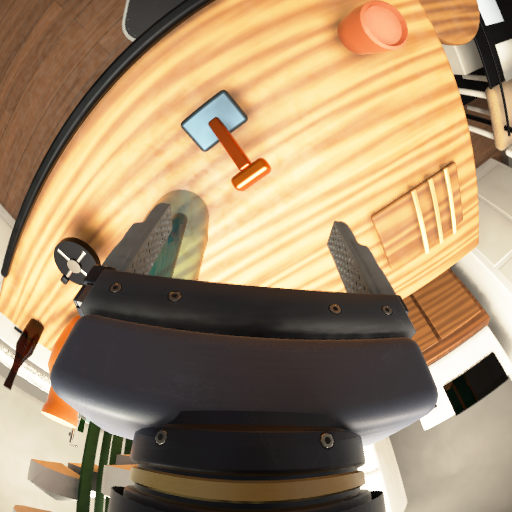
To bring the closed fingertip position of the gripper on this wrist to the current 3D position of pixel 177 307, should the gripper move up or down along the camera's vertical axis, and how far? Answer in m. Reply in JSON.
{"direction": "down", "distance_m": 0.037}

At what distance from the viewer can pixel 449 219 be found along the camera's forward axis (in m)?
0.51

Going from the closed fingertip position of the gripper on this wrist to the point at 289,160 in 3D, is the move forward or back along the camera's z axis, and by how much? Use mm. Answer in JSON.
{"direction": "forward", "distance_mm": 264}

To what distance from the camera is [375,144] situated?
1.349ft

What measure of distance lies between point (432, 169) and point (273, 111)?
0.40m

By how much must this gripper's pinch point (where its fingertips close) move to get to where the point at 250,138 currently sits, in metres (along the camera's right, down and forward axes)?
(-0.007, -0.186, 0.235)

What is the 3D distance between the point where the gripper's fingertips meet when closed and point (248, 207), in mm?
324

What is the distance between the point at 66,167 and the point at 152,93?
24.1 centimetres

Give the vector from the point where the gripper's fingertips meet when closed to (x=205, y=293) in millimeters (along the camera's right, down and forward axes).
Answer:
(-13, 33, -89)

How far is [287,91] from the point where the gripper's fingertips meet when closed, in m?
0.33

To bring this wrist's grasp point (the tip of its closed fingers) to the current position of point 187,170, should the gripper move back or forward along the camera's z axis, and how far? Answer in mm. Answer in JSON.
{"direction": "forward", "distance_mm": 258}

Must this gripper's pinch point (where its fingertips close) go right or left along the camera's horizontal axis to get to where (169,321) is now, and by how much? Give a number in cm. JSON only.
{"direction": "left", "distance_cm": 2.1}

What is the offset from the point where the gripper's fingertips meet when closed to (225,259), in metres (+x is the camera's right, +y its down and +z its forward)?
(-0.066, 0.030, 0.384)

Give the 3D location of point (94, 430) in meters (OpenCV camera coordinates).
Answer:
(-0.124, 0.134, 0.123)

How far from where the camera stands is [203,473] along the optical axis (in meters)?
0.03

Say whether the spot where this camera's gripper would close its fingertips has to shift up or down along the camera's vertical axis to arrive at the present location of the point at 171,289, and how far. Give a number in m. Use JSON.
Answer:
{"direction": "down", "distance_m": 0.032}

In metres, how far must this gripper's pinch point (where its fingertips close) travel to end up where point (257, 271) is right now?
0.42

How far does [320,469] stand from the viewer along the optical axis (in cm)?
3.1

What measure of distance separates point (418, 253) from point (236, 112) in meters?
0.60

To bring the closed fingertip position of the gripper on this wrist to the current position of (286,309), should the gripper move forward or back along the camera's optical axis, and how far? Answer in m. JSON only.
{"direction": "back", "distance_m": 0.090}
